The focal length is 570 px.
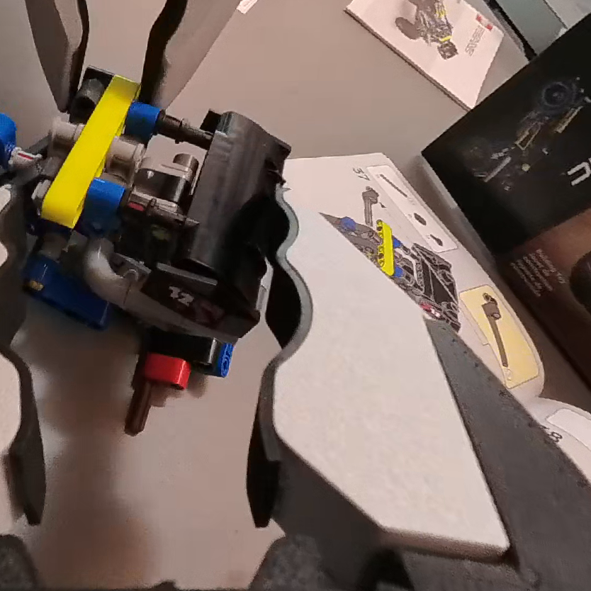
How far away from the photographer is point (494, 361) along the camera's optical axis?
0.268 meters

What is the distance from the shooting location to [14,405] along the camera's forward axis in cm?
7.0

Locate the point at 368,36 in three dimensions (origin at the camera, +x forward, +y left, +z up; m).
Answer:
(0.374, -0.042, 0.167)

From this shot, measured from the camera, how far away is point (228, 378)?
20.1 centimetres

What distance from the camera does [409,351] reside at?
0.304ft

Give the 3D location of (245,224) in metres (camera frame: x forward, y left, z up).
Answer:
(0.141, 0.014, 0.018)

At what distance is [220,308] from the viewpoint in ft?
0.460

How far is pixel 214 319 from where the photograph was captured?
144mm

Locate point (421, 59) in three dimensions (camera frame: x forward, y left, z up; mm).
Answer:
(392, -77, 156)

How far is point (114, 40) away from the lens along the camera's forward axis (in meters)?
0.239

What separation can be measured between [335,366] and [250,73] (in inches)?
9.30

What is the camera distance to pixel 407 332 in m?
0.096

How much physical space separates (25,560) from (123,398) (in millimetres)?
121

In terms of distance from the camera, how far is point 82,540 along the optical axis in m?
0.151
